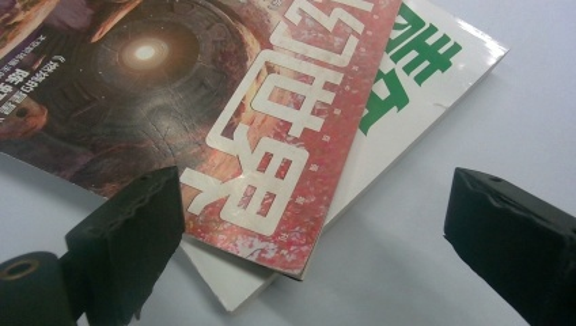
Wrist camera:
From where the picture was taken, pixel (x=355, y=212) is about 5.1 in away.
The range from the camera to pixel (x=450, y=113) is 6.1 in.
Pixel (x=375, y=105) is at a depth of 5.2 in.
Measured from the camera, the closer of pixel (x=387, y=113) and pixel (x=337, y=213) is pixel (x=337, y=213).
From the camera's viewpoint, the closer of pixel (x=193, y=67) and pixel (x=529, y=307) is pixel (x=529, y=307).
